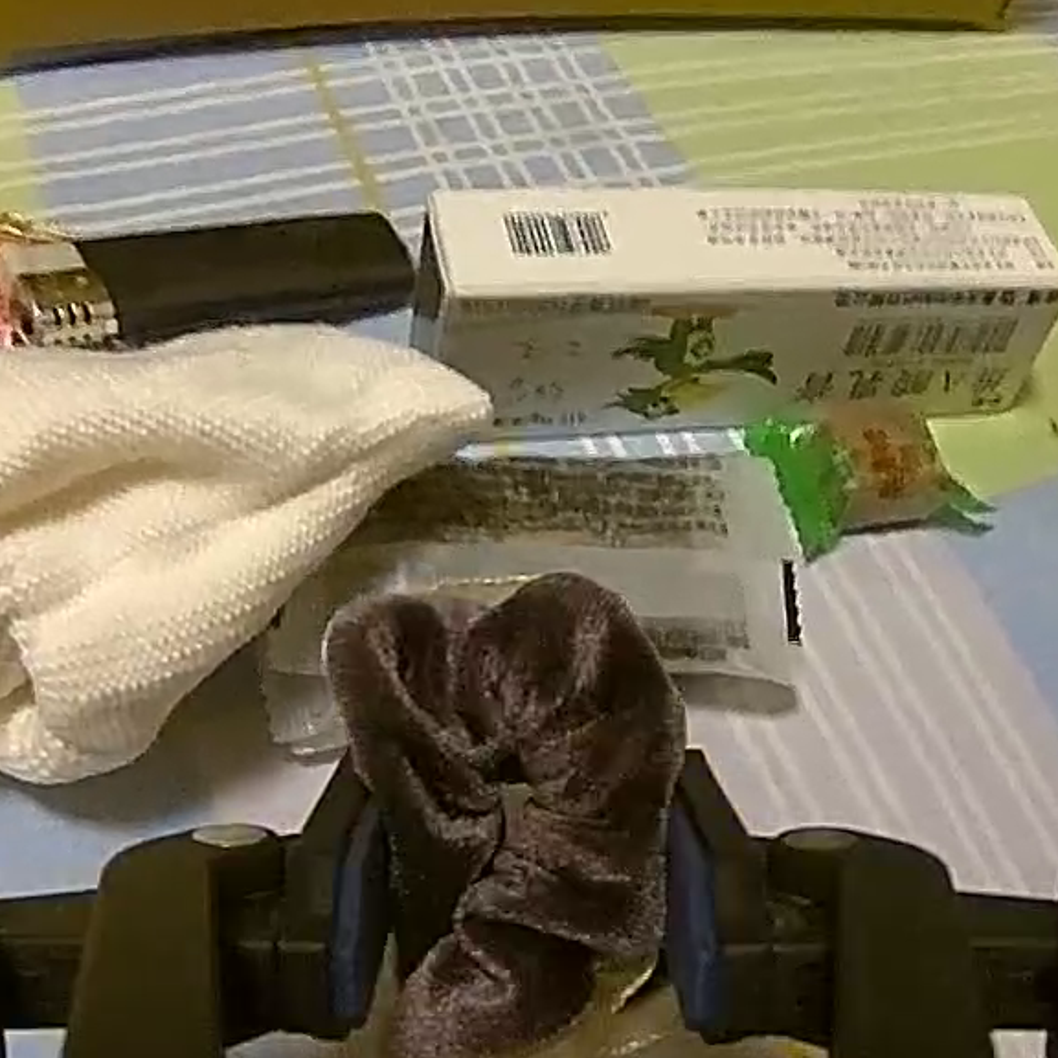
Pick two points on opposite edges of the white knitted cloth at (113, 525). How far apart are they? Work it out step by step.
Actual size: about 5.5 cm
Edge pixels: (106, 351), (125, 766)
Size in pixels = sqrt((125 - 106)^2 + (766 - 351)^2) = 415 px
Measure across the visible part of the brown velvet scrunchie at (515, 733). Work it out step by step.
Actual size: about 4.5 cm
Edge pixels: (495, 603), (556, 1034)
Size in pixels = sqrt((556 - 495)^2 + (1034 - 603)^2) = 435 px
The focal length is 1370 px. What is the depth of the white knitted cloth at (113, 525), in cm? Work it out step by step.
Distance from the camera = focal length * actual size / size in pixels = 1370 * 5.5 / 415 = 18.2 cm
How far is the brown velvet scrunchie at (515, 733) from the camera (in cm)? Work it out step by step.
Distance from the camera = focal length * actual size / size in pixels = 1370 * 4.5 / 435 = 14.2 cm
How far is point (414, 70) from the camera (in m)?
0.319
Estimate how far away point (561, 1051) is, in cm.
12.9
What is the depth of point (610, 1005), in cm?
13.0
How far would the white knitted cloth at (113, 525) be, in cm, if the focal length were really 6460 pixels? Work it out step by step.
Distance from the camera = focal length * actual size / size in pixels = 6460 * 5.5 / 415 = 85.6 cm
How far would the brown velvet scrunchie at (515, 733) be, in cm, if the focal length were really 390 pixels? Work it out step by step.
Distance from the camera = focal length * actual size / size in pixels = 390 * 4.5 / 435 = 4.0 cm
